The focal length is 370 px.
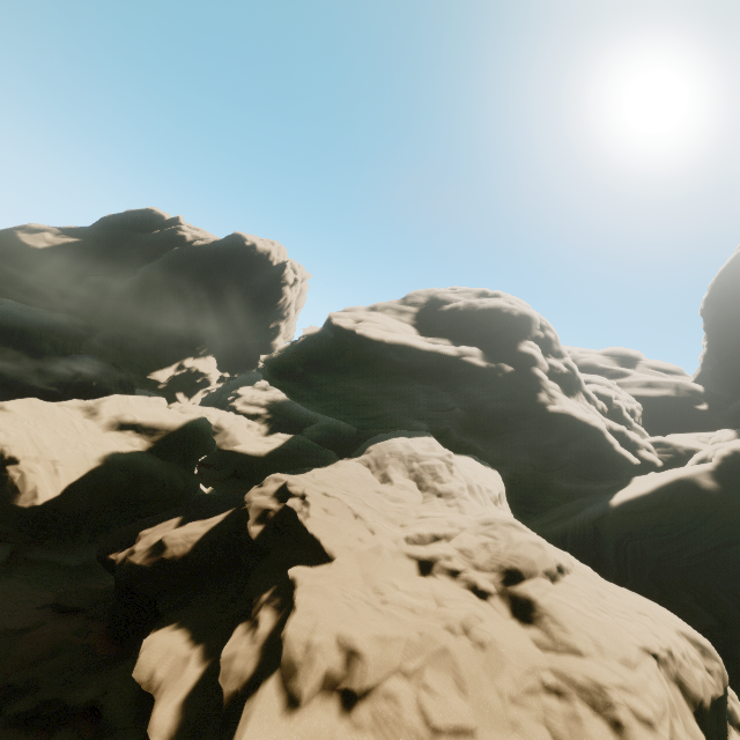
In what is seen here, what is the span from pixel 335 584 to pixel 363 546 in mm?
1818

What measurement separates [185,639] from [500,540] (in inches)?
360

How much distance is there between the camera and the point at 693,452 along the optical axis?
3500 cm

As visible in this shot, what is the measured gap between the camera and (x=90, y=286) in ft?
163

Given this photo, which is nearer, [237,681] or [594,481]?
[237,681]

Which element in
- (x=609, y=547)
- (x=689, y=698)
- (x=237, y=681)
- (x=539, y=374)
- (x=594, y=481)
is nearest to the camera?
(x=237, y=681)

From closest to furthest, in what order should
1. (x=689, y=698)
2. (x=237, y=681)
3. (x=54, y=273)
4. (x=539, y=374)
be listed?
(x=237, y=681), (x=689, y=698), (x=539, y=374), (x=54, y=273)

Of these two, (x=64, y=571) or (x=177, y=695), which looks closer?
(x=177, y=695)

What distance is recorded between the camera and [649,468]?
35.1 meters

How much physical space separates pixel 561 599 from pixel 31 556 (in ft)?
72.9

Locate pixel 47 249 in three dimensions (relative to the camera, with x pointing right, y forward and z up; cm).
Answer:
(-4479, 5147, 1681)

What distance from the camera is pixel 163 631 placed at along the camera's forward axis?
31.2 feet

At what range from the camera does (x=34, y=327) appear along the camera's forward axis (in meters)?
40.7

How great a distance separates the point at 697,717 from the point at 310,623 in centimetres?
1042

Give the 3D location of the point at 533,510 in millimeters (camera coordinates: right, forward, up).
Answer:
(16098, 36406, -13823)

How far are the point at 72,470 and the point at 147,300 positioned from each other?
36475 mm

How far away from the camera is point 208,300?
5066 centimetres

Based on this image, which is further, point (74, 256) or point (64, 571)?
point (74, 256)

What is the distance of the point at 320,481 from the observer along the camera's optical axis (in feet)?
46.6

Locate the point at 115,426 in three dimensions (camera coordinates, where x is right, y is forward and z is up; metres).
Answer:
(-17.85, 25.91, -3.93)

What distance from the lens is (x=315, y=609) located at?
27.6 feet

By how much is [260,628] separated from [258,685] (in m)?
1.31

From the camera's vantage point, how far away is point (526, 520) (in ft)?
112
